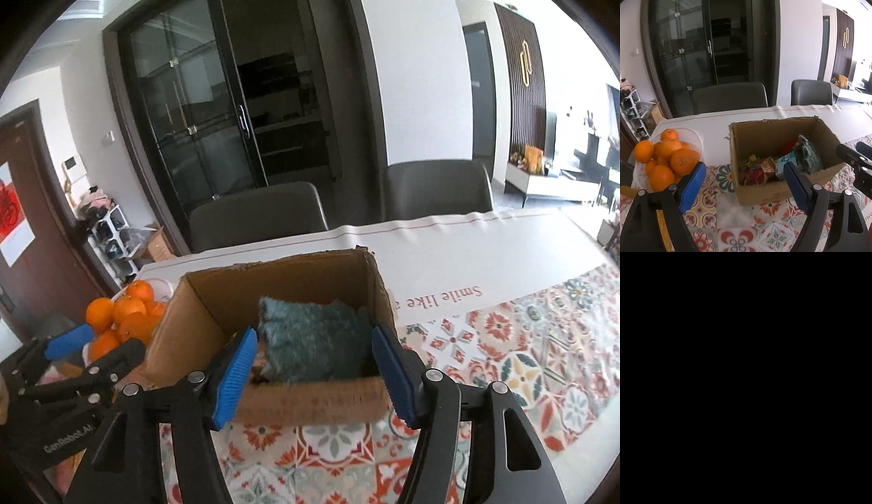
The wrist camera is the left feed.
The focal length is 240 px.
Question: Report the depth value at pixel (x=348, y=187). Give it in cm. Roughly is fine. Reply in plain English.
Answer: That's 156 centimetres.

Question: Looking at this photo, what's the depth of the fuzzy teal-green cloth located at (x=314, y=342) in cm? Roughly is fine. Reply in plain English.
Answer: Roughly 20 centimetres from the viewpoint.

Question: Does the camera see pixel (x=116, y=268) from a shorter distance than the white table runner located at (x=465, y=249)? Reply YES or NO.
Answer: NO

Question: In this picture, how far from the camera is pixel (x=424, y=124) in cm? Roughly is fine. Reply in plain English.
Answer: It's 105 centimetres away.

Question: Verify: pixel (x=132, y=170) has smaller depth from the camera than pixel (x=299, y=396). Reply YES or NO.
Answer: NO

Question: In three-dimensional space, how far apart are the white table runner located at (x=465, y=249) and the fuzzy teal-green cloth located at (x=314, y=342) in cm? Roughly is fine. Reply in plain English.
Answer: Approximately 41 centimetres.

Question: quick check: pixel (x=363, y=219) or pixel (x=361, y=124) closer to cam? Reply in plain English.
Answer: Closer: pixel (x=361, y=124)

Question: how far is pixel (x=132, y=170) from pixel (x=363, y=219) in real life
Give it in cm. Roughly is fine. Reply in plain English.
Answer: Best guess: 170 centimetres.

